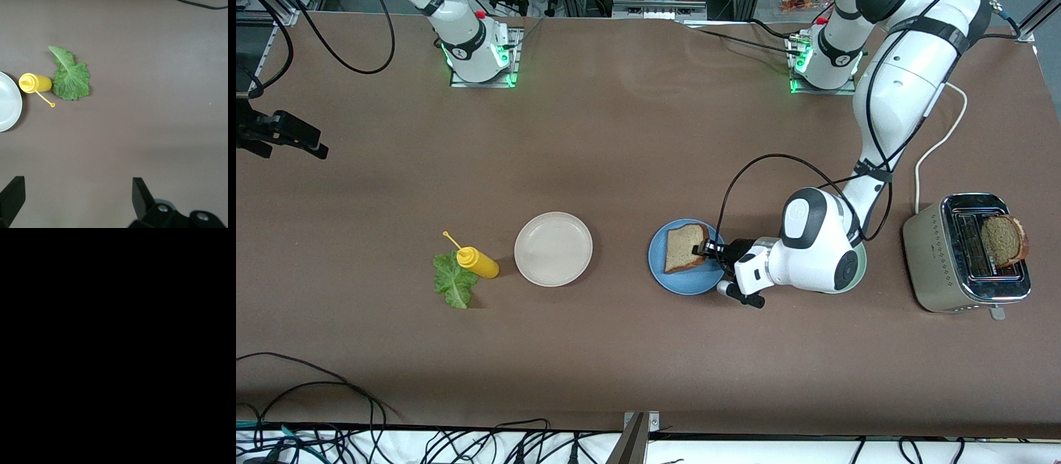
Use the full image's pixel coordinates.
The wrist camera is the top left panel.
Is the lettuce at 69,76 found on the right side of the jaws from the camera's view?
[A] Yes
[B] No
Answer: [B]
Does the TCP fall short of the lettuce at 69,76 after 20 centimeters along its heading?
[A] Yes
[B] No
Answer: [A]
